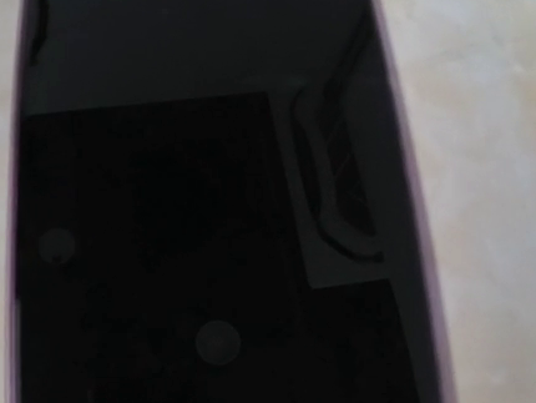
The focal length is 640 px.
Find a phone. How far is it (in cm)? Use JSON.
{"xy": [224, 336], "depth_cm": 10.5}
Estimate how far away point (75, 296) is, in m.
0.106
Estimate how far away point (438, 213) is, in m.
0.119
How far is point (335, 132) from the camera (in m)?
0.121
